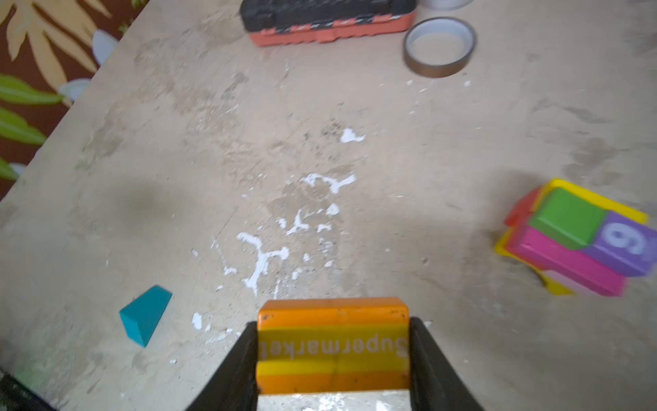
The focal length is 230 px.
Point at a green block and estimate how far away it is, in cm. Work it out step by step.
Location: (566, 217)
Edge pixels: (556, 241), (578, 197)
Size in the image = sqrt((578 - 556)^2 + (241 - 197)^2) = 49 px
Actual size ≈ 3.3 cm
Distance = focal length * actual size / size in the image = 230 * 3.3 / 49 = 15.5 cm
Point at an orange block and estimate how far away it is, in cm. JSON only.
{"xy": [329, 344], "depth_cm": 7.3}
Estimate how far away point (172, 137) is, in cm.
36.9
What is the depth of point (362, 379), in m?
0.072
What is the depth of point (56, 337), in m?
0.286
